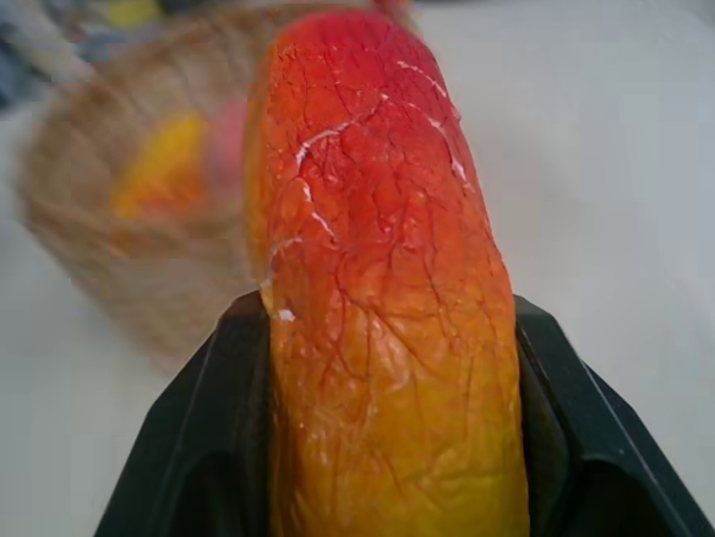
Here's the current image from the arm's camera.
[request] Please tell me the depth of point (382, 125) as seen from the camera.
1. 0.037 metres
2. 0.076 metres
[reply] 2
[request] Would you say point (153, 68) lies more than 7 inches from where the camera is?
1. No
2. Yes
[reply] 2
